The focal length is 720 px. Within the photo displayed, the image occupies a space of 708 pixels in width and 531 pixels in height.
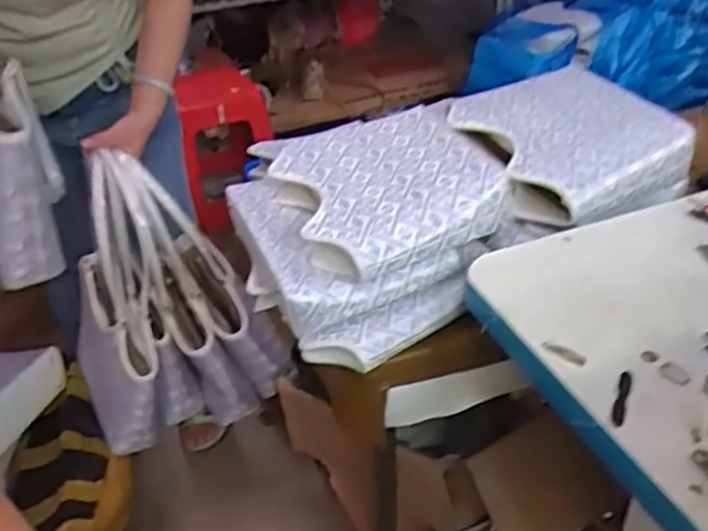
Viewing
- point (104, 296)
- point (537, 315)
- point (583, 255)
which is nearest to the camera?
point (537, 315)

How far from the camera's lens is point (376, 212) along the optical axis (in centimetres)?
92.3

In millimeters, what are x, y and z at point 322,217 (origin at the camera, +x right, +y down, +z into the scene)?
(-42, -63, 954)

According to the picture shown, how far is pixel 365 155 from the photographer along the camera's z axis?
104.7 centimetres

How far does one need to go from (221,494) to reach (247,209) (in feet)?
2.624

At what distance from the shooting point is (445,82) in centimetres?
286.7

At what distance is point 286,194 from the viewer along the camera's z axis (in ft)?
3.461

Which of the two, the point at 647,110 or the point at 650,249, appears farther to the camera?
the point at 647,110

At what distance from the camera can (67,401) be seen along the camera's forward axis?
53.85 inches

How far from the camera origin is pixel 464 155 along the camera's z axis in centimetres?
97.6

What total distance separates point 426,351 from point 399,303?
7.1 centimetres

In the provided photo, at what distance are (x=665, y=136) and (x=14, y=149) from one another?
86.2cm

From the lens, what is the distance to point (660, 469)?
62.1 centimetres

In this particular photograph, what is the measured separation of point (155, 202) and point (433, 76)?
1.894m

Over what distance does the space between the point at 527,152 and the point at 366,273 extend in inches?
12.83

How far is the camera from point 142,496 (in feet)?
5.191

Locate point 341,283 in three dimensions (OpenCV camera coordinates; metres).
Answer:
(-0.016, 0.022, 0.898)

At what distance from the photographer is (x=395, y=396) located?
0.923 meters

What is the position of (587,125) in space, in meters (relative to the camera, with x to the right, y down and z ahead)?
(0.338, -0.202, 1.047)

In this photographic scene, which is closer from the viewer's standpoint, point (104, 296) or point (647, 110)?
point (647, 110)

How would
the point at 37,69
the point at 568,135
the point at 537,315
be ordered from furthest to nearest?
the point at 37,69
the point at 568,135
the point at 537,315

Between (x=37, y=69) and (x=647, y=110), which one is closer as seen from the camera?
(x=647, y=110)

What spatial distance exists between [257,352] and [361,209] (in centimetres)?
45.5
